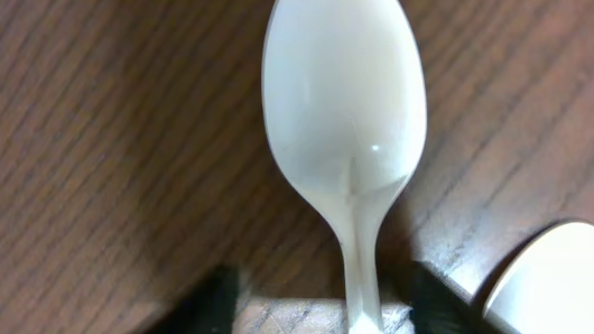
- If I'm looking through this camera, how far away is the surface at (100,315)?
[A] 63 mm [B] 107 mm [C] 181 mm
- [B]
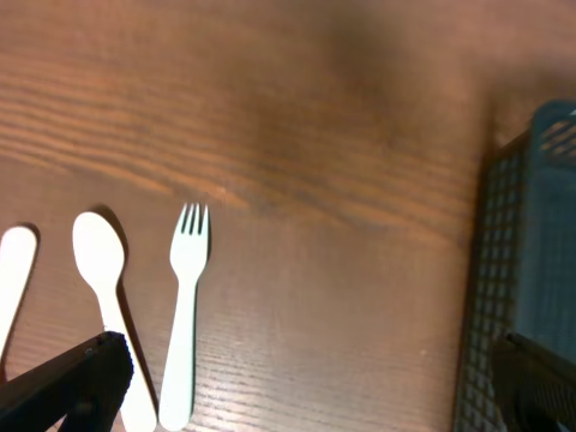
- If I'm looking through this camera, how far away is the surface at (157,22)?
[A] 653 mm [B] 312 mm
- [B]
